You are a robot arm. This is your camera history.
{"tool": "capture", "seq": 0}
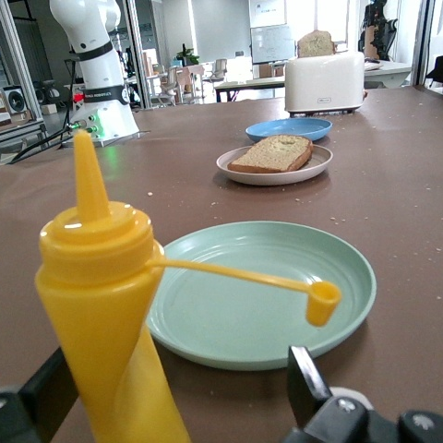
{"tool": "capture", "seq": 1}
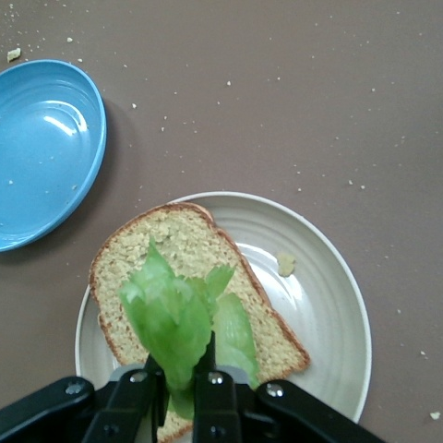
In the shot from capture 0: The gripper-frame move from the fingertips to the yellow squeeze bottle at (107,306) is two centimetres left, four centimetres up and six centimetres back.
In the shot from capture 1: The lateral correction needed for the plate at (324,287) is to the right.
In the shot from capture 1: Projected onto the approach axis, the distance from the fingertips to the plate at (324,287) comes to seven centimetres.
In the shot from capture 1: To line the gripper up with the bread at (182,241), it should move one centimetre left and four centimetres up.
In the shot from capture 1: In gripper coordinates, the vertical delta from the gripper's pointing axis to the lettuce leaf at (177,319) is three centimetres up.
